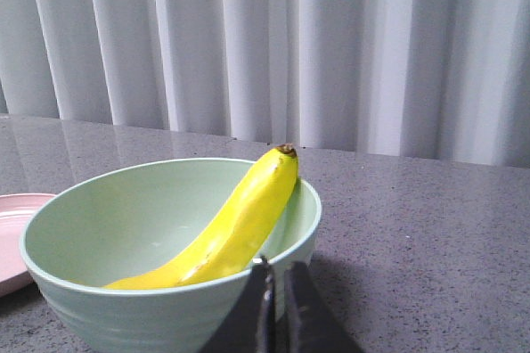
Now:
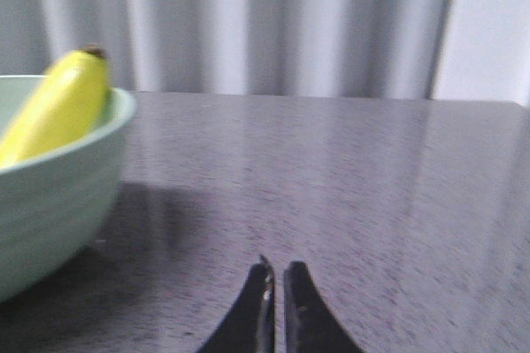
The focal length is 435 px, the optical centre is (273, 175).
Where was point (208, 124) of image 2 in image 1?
[364, 190]
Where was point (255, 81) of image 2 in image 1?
[410, 143]
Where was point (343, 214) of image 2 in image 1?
[509, 318]
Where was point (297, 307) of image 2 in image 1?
on the gripper
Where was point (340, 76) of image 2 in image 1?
[505, 144]
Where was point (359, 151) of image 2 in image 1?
[526, 239]
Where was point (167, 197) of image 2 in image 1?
[331, 270]
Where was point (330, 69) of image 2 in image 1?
[494, 137]
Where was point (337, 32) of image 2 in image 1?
[505, 101]
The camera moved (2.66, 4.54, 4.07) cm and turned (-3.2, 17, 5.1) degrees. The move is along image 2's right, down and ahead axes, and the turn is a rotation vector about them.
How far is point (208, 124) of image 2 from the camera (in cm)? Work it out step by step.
Match in image 1: (364, 190)
Lens distortion: small
Without the rotation = (364, 190) rotated by (3.2, -17, -5.1) degrees = (234, 163)
Disparity in y = 163 - 124 = 39 px
Pixels from centre = 163 - 175 = -12 px
Depth = (focal length · move down - pixels from centre · move ahead) / disparity = (435 · 4.54 - (-12) · 4.07) / 39 = (1974.9 - (-48.84)) / 39 = 2023.74 / 39 = 51.9 cm
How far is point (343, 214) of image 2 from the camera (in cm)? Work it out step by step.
Match in image 1: (509, 318)
Lens distortion: small
Without the rotation = (509, 318) rotated by (3.2, -17, -5.1) degrees = (368, 264)
Disparity in y = 264 - 214 = 50 px
Pixels from centre = 264 - 175 = 89 px
Depth = (focal length · move down - pixels from centre · move ahead) / disparity = (435 · 4.54 - 89 · 4.07) / 50 = (1974.9 - 362.23) / 50 = 1612.67 / 50 = 32.3 cm
